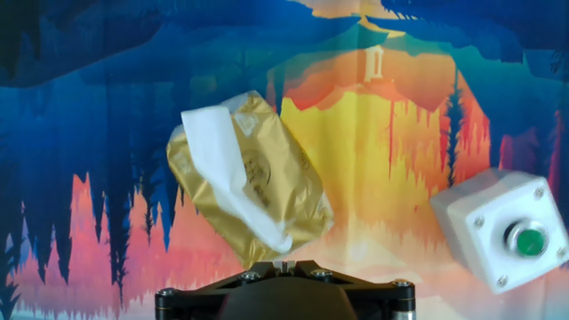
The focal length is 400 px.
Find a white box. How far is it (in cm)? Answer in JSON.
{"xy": [502, 198], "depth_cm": 30.9}
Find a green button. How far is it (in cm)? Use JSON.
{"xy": [530, 238], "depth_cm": 30.1}
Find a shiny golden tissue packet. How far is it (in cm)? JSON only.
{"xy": [283, 187], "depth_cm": 31.4}
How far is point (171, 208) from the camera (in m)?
0.368
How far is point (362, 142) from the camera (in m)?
0.368
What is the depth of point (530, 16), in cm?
36.3
